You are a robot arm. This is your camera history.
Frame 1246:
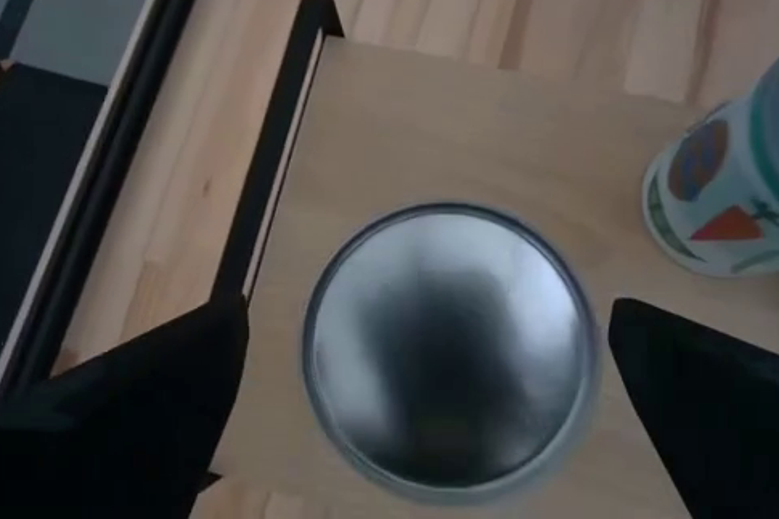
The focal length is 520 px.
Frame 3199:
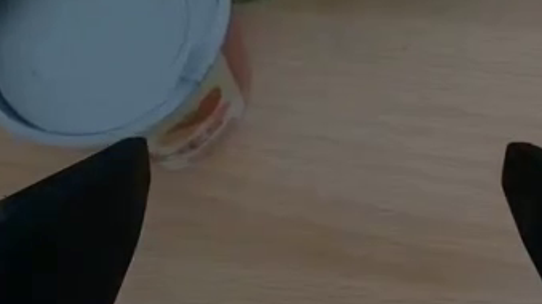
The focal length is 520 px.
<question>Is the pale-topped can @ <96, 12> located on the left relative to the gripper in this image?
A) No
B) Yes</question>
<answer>B</answer>
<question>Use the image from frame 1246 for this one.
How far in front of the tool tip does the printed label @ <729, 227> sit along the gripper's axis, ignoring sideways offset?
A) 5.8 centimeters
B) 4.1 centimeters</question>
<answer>A</answer>
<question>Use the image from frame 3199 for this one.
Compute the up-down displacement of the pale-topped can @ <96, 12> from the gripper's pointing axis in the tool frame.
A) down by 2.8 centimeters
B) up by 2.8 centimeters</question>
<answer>B</answer>
